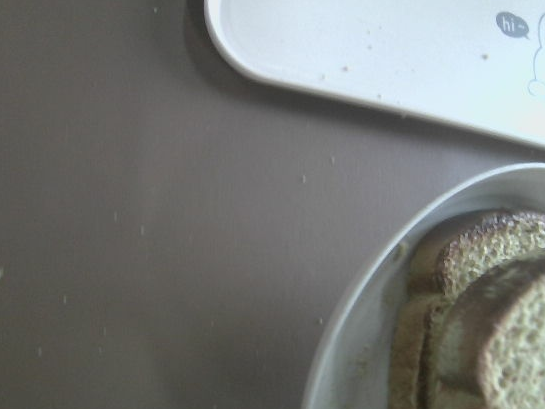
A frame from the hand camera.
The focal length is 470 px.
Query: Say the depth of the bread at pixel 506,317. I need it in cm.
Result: Roughly 13.6 cm.
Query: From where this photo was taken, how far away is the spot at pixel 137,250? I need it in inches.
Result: Roughly 8.4 in.
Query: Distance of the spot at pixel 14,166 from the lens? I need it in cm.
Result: Roughly 19.7 cm.
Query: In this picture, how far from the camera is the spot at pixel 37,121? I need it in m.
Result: Roughly 0.202 m.
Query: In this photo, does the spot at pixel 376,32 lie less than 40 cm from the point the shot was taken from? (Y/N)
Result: Y.
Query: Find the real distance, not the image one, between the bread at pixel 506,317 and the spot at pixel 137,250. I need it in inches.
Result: Roughly 6.0 in.
